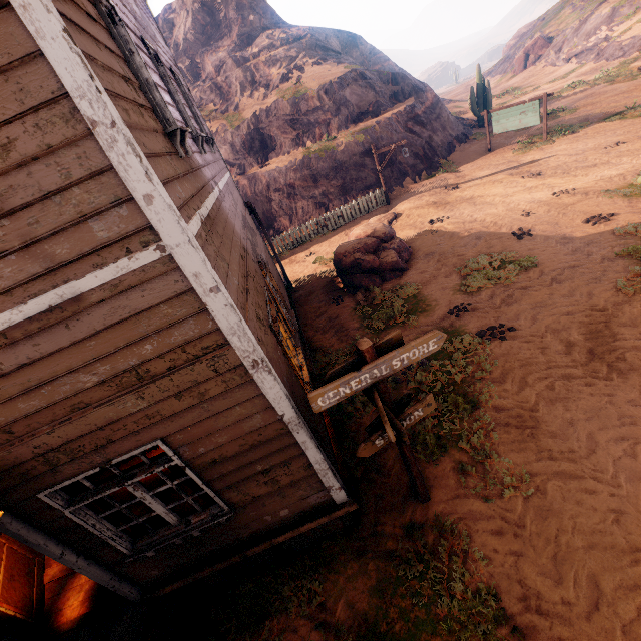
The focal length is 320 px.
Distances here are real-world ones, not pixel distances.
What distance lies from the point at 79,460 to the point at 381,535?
164 inches

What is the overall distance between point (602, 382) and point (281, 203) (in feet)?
57.4

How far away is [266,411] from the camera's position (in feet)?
11.4

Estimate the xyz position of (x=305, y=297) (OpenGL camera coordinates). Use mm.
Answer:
(-560, 869, -12359)

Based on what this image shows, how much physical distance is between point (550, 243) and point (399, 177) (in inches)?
457

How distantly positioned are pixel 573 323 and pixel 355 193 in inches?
568

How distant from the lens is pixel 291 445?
150 inches

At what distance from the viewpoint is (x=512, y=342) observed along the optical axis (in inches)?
272

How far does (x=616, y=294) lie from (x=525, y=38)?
57558mm

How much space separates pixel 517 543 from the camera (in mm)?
4203

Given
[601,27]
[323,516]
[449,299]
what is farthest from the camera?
[601,27]

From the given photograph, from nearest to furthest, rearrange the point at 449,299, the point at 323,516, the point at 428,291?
the point at 323,516 < the point at 449,299 < the point at 428,291

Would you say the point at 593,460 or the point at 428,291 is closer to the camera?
the point at 593,460

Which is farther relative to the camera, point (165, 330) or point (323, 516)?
point (323, 516)

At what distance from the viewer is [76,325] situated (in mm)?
2637

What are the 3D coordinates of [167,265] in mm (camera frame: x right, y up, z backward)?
(-1219, 436, -2559)

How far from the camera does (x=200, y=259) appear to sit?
2570 millimetres

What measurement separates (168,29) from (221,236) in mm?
47687

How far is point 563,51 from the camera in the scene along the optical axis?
33.9 m

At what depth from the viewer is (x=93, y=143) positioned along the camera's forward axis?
2.12 m

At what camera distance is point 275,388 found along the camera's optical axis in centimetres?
334

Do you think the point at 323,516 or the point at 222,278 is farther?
the point at 323,516

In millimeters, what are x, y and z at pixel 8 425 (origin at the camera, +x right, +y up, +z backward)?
(-2861, -960, -2939)
